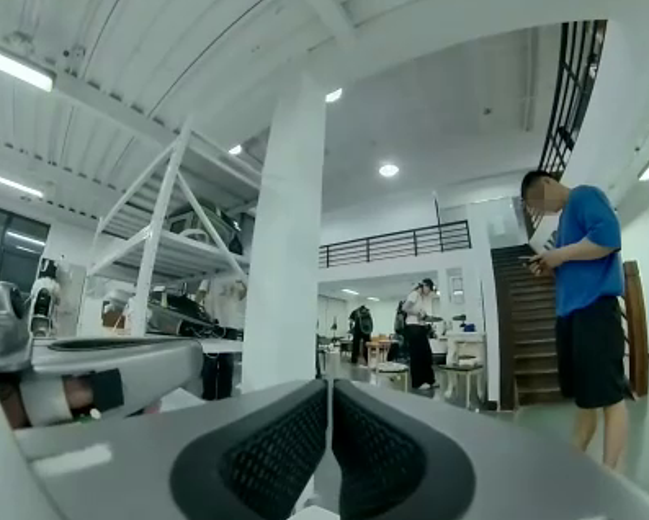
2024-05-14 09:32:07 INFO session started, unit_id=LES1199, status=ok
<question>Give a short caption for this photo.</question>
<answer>People in a white workshop with a mezzanine</answer>
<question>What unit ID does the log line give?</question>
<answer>LES1199</answer>
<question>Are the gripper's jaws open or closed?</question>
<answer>Closed, or very nearly</answer>
<question>What's the front-to-back distance from the surface at (388, 74) to the surface at (509, 139), relative to the camera? Use m. Format: JSON</question>
<answer>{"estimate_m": 0.94}</answer>
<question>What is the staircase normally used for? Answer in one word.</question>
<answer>Climbing</answer>
